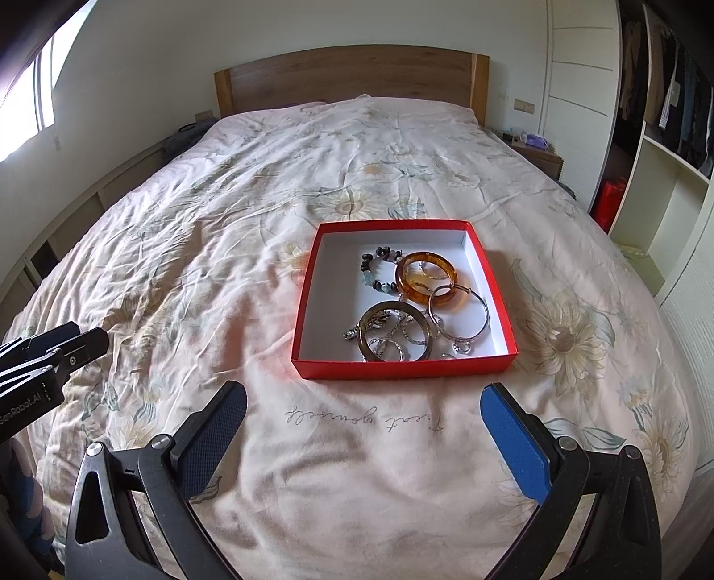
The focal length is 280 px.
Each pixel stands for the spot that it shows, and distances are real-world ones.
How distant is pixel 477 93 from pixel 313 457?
80.12 inches

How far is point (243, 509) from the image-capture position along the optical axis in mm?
163

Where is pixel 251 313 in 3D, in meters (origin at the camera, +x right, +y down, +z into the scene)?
(-0.135, 0.011, 0.311)

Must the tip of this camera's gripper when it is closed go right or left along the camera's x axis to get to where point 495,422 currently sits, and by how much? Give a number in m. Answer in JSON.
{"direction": "right", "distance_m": 0.050}

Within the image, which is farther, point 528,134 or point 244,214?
point 528,134

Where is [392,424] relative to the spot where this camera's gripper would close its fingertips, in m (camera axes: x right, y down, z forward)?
(0.023, 0.064, 0.086)

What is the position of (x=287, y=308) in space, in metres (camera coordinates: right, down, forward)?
(-0.089, 0.005, 0.314)

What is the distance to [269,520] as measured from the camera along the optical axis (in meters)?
0.16

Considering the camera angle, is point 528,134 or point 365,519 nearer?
point 365,519

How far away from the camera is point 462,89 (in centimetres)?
131.9

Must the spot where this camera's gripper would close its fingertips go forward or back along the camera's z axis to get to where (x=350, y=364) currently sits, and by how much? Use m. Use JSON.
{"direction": "forward", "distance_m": 0.098}

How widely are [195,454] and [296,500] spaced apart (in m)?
0.15

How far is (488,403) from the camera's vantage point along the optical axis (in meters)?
0.10

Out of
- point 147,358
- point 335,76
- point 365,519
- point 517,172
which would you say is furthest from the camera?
point 335,76

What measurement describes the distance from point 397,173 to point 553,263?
1.284ft

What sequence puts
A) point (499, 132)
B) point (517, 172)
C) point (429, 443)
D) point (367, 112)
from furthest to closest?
point (499, 132) > point (367, 112) > point (517, 172) > point (429, 443)

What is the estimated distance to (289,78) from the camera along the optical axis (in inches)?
52.21

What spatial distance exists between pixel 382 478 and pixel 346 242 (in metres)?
0.29

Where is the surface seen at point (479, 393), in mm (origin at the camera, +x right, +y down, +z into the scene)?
(107, 82, 229)

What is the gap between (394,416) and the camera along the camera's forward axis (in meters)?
0.22

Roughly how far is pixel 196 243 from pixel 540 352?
0.54m

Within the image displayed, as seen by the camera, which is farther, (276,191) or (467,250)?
(276,191)

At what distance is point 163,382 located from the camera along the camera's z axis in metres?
0.24

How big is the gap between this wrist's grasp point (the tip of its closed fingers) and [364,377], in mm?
118

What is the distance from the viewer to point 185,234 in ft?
1.34

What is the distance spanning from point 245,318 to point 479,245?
0.29 m

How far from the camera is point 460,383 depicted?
9.36 inches
